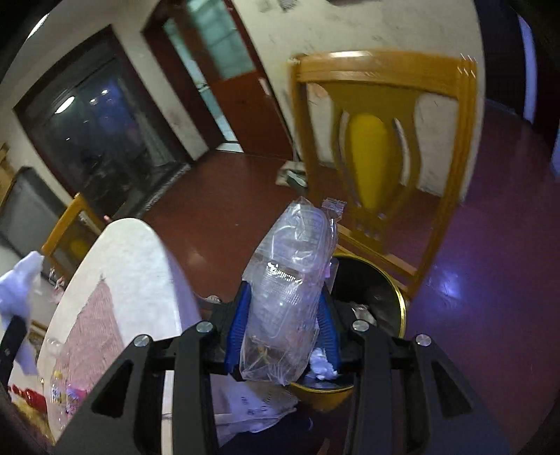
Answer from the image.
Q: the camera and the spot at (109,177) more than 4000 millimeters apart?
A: No.
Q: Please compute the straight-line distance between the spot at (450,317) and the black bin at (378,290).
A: Around 747 millimeters.
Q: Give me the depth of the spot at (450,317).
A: Around 706 millimeters.
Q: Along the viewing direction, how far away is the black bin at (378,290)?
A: Around 362 millimeters.
